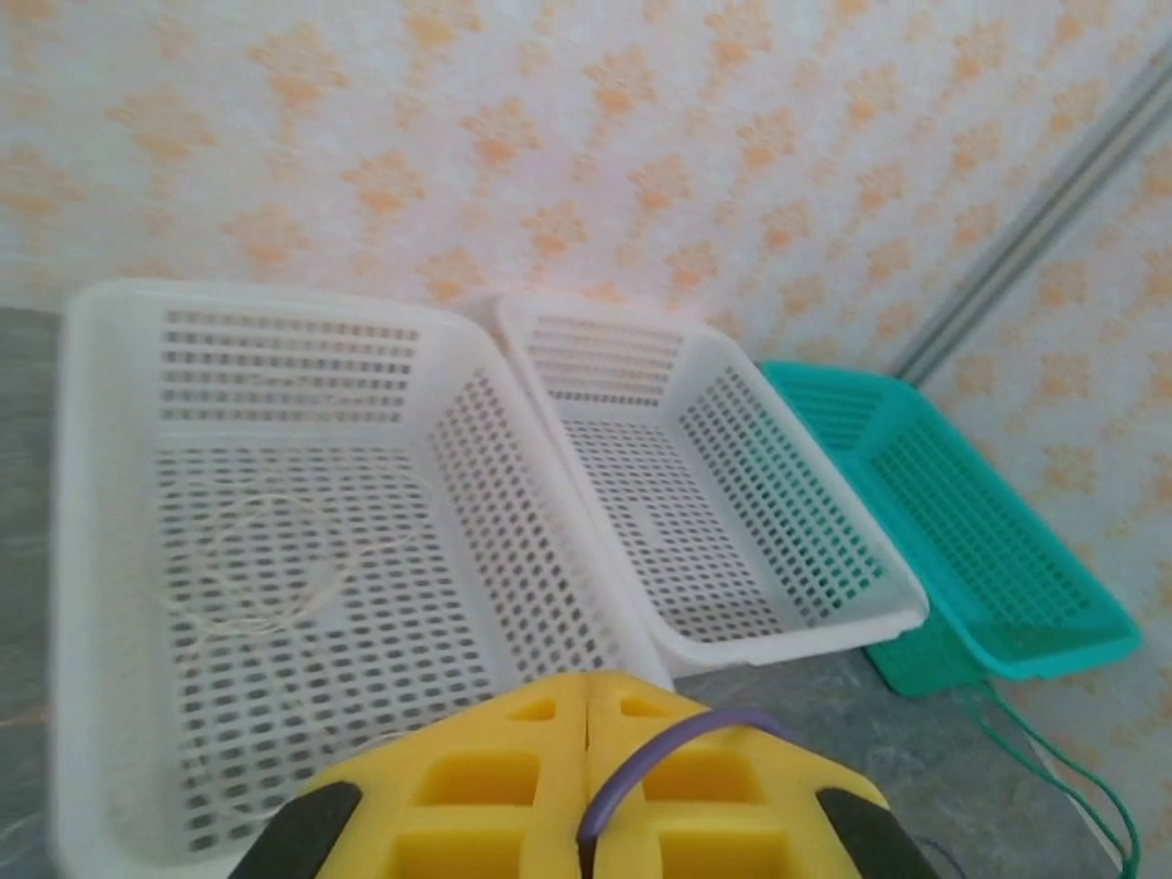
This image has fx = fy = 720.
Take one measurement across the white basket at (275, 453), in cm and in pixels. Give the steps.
True span: about 26.2 cm
Opposite edges: (55, 579), (614, 579)
Span in pixels = 614 - 55 = 559 px
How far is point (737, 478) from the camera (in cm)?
67.2
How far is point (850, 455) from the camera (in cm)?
85.3
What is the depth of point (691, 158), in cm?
58.6
